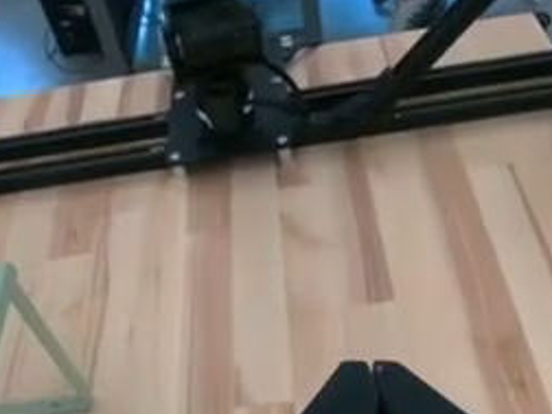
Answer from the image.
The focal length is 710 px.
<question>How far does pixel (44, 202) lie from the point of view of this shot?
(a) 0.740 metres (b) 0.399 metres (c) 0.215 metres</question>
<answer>(a) 0.740 metres</answer>
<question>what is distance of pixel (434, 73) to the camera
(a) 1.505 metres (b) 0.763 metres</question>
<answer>(b) 0.763 metres</answer>
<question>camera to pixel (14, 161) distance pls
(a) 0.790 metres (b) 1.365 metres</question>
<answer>(a) 0.790 metres</answer>
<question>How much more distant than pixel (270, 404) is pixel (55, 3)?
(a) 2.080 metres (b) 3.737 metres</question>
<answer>(a) 2.080 metres</answer>
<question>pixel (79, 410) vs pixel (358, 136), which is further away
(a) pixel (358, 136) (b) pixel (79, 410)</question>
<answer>(a) pixel (358, 136)</answer>
